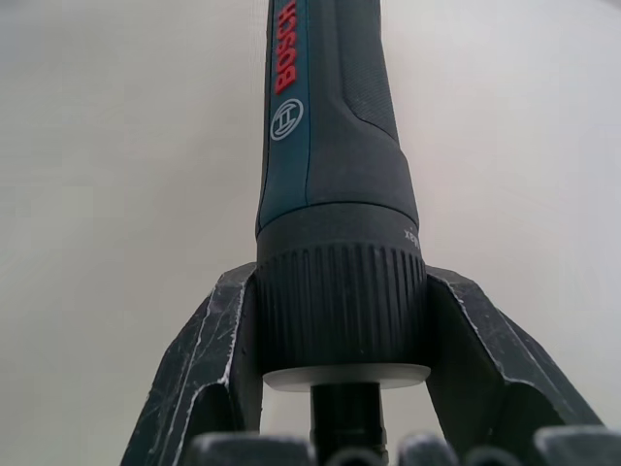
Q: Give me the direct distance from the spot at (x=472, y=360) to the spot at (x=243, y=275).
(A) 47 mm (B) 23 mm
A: (A) 47 mm
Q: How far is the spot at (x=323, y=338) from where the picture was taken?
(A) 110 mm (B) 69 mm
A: (B) 69 mm
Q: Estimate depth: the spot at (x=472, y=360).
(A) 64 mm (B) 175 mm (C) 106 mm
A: (A) 64 mm
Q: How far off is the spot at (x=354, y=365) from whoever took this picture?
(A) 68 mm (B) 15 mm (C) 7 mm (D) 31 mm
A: (A) 68 mm
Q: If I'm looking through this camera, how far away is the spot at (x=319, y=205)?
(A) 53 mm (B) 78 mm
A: (B) 78 mm
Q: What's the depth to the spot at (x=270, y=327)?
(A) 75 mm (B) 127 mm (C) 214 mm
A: (A) 75 mm
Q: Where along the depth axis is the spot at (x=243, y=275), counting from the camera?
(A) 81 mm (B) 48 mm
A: (A) 81 mm
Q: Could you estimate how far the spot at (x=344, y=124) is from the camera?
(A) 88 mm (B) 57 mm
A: (A) 88 mm
